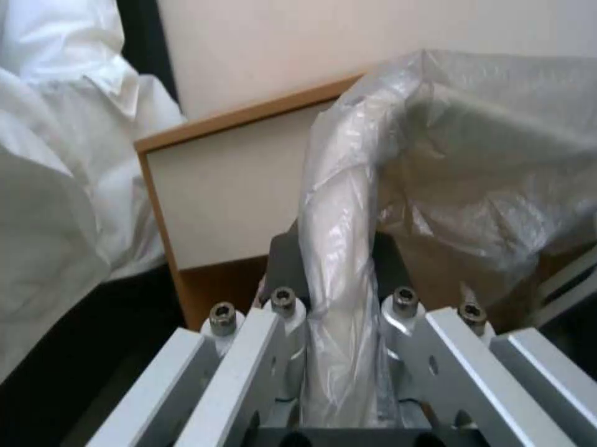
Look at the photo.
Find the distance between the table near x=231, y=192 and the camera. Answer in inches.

17.3in

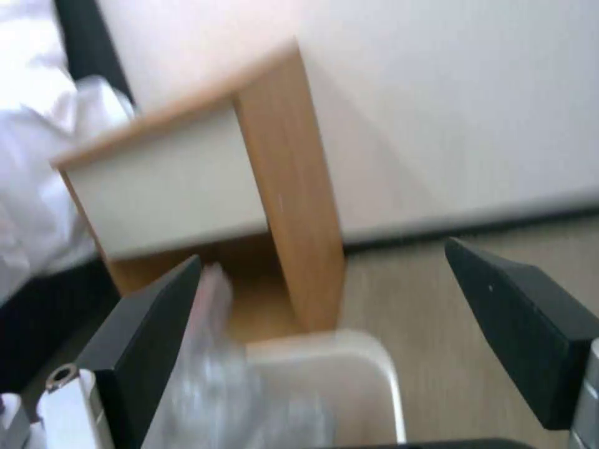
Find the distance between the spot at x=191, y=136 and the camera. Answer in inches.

17.6in

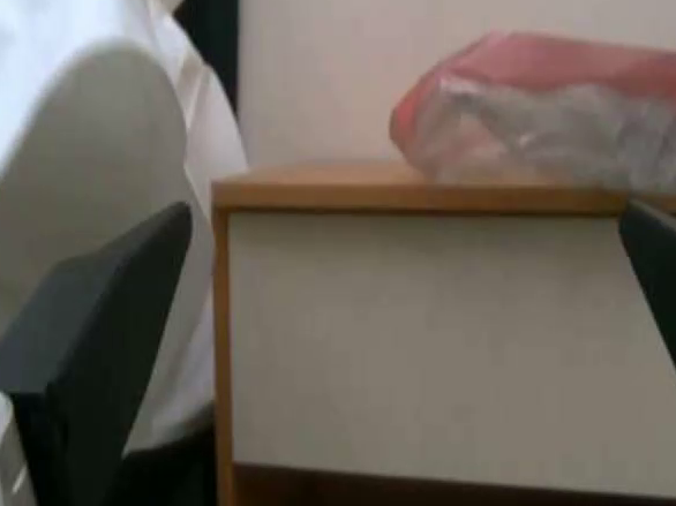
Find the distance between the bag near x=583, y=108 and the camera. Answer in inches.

12.5in

